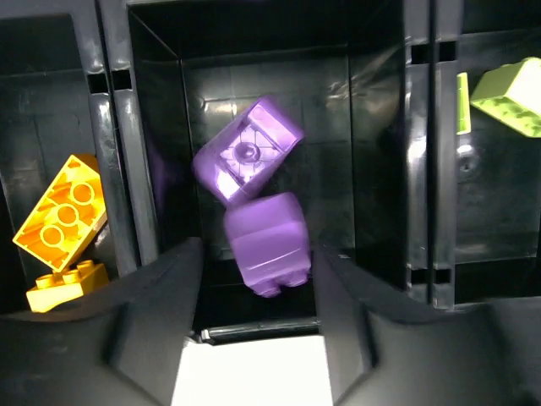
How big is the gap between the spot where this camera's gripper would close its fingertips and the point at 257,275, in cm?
1.7

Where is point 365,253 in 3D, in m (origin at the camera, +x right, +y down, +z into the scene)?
(0.058, 0.027, 0.194)

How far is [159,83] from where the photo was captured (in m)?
0.148

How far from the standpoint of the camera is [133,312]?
78 millimetres

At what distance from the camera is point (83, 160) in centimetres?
18.5

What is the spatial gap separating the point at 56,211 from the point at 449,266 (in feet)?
0.668

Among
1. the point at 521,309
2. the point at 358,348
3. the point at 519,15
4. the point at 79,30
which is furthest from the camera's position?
the point at 519,15

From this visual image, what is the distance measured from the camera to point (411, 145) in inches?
5.04

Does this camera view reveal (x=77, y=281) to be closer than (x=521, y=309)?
No

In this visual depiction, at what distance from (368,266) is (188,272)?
4.29 inches

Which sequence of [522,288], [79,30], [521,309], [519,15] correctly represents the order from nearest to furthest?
[521,309]
[79,30]
[519,15]
[522,288]

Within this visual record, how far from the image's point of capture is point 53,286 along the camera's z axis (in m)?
0.186

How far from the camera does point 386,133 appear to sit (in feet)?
0.476

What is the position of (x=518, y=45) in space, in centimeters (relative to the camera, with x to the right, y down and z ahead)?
(14.5, -9.4, 18.9)

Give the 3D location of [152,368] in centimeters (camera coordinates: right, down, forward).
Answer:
(-3.2, 4.4, 9.0)

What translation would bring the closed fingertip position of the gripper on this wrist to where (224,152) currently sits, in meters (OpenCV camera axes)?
(-0.018, -0.047, 0.030)

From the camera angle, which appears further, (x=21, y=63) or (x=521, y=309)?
(x=21, y=63)

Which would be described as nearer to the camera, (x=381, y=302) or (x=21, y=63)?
(x=381, y=302)

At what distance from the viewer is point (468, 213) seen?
0.210 m

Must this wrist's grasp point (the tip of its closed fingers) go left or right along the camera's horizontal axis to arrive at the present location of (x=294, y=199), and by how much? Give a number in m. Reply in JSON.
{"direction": "right", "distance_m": 0.021}

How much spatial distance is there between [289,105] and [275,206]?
0.064m

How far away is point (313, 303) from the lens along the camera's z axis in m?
0.187

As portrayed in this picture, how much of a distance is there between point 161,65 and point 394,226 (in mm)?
129

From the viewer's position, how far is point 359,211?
0.654ft

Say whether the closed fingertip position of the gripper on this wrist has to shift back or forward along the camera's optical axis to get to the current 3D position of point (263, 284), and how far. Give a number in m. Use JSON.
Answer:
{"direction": "forward", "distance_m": 0.019}

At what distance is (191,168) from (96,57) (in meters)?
0.082

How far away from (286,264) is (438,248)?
7.0 centimetres
